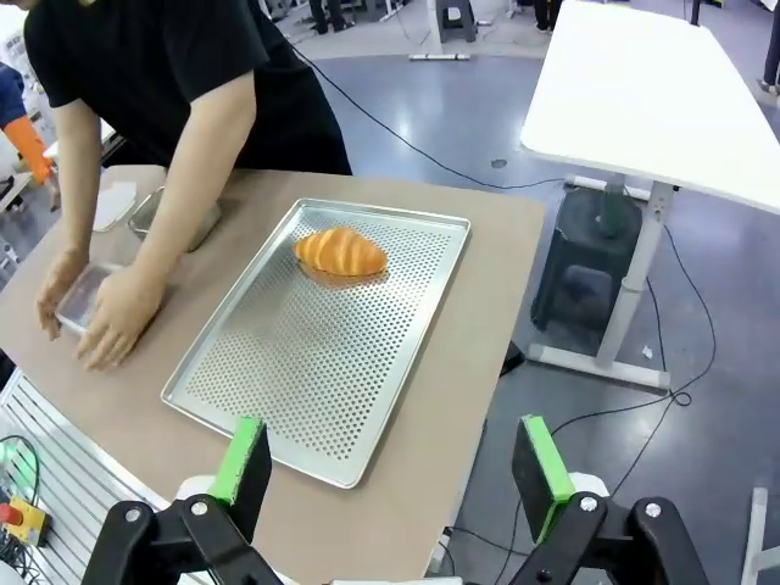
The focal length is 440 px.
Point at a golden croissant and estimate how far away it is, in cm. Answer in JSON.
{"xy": [336, 250], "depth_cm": 59.2}
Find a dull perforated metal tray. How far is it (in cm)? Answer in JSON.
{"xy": [307, 352], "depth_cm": 54.8}
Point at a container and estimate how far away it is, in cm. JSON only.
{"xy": [141, 218], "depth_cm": 76.9}
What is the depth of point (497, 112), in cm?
248.0
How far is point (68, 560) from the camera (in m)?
0.524
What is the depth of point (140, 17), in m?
0.469
